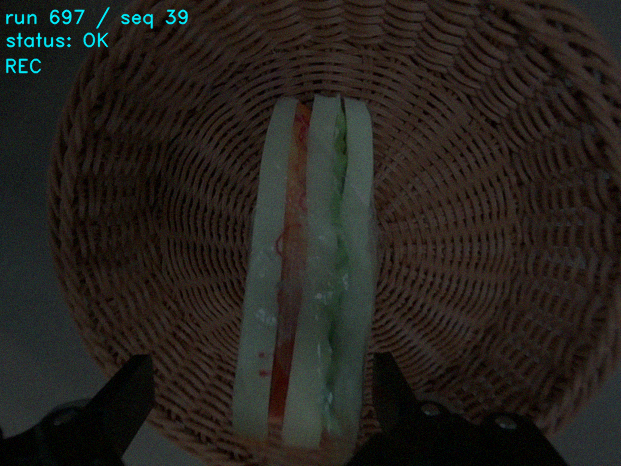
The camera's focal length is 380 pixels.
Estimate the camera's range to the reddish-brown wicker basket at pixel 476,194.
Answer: 21.1 cm
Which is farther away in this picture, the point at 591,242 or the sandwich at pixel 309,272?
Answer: the point at 591,242
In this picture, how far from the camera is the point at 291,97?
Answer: 20.6 cm
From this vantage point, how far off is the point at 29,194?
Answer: 24.9 cm
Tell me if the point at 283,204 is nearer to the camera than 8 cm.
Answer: no
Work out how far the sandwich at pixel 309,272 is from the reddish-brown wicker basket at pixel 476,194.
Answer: 11.7 cm
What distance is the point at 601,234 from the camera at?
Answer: 17.6 cm
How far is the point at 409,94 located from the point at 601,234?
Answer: 11.5 cm
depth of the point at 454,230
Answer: 21.6 cm
